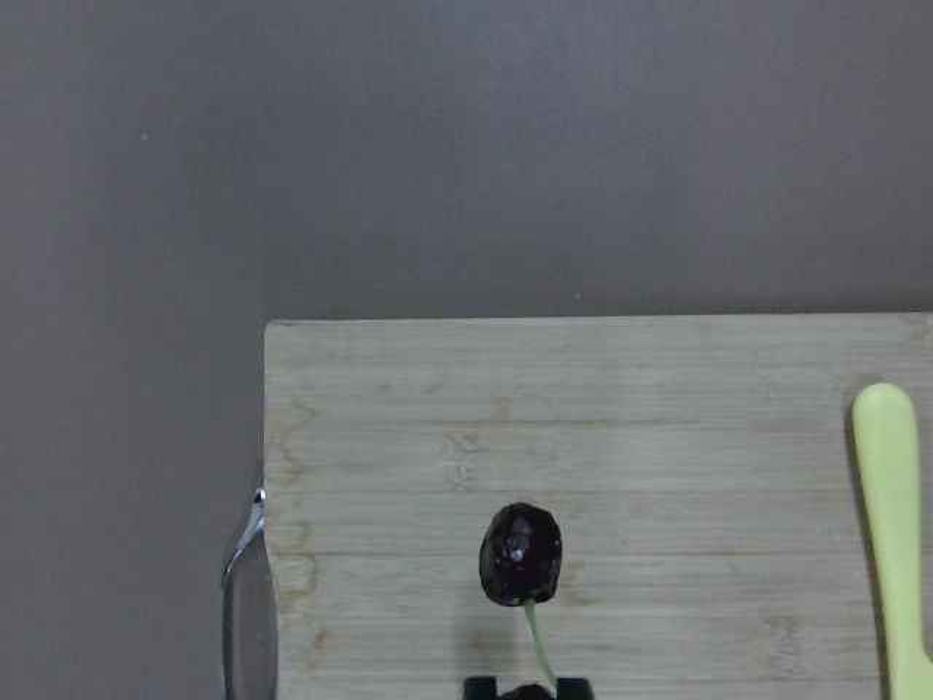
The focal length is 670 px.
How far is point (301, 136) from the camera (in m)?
0.271
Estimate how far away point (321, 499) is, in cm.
24.8
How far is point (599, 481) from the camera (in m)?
0.247
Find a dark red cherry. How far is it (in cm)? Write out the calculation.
Position in the image: (519, 553)
Edge pixels: (520, 503), (520, 604)
Size in pixels = 604 − 503 = 101 px
Actual size ≈ 2.6 cm
Depth = focal length × actual size ÷ size in pixels = 670 × 2.6 ÷ 101 = 17.2 cm
